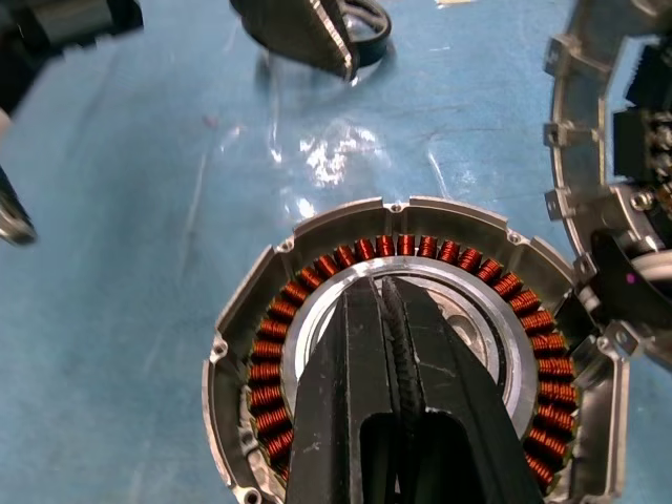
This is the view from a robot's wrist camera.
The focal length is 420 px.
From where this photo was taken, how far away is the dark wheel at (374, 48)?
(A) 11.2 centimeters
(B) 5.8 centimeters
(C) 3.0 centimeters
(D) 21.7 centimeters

(D) 21.7 centimeters

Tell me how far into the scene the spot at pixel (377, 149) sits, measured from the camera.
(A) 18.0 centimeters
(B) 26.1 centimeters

(A) 18.0 centimeters

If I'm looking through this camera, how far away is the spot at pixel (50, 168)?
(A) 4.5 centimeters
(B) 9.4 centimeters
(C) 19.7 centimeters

(C) 19.7 centimeters

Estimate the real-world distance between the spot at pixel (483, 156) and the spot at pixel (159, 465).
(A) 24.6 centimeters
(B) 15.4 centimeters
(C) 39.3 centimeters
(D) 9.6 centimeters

(B) 15.4 centimeters

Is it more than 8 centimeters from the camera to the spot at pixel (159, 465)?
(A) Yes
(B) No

(A) Yes

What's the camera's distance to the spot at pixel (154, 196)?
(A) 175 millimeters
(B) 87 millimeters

(A) 175 millimeters

